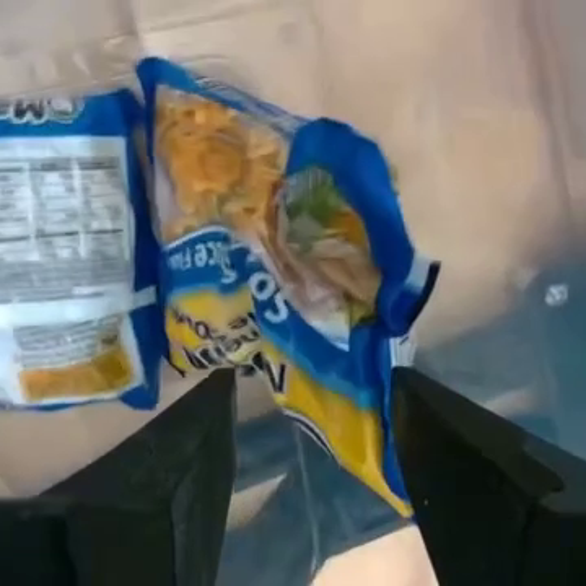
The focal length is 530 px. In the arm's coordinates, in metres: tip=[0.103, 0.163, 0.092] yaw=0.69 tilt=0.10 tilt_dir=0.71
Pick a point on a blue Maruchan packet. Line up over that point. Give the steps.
Blue Maruchan packet: at (297, 277)
Where the gripper would land: (308, 351)
Error right in the picture ≈ -0.001 m
Error up in the picture ≈ 0.015 m
Picture right, in the arm's axes = (cos(yaw), sin(yaw)) = (cos(0.69), sin(0.69)) = (0.771, 0.637)
Picture up, in the arm's axes = (-sin(yaw), cos(yaw)) = (-0.637, 0.771)
Move = error right × picture right + error up × picture up = -0.001 × (0.771, 0.637) + 0.015 × (-0.637, 0.771) = (-0.010, 0.011) m
Goal = tip + move = (0.103, 0.163) + (-0.010, 0.011) = (0.093, 0.174) m
Length of the move = √((-0.010)² + 0.011²) = 0.015 m
Lined up already (within 0.02 m)? 0.015 < 0.02, so yes
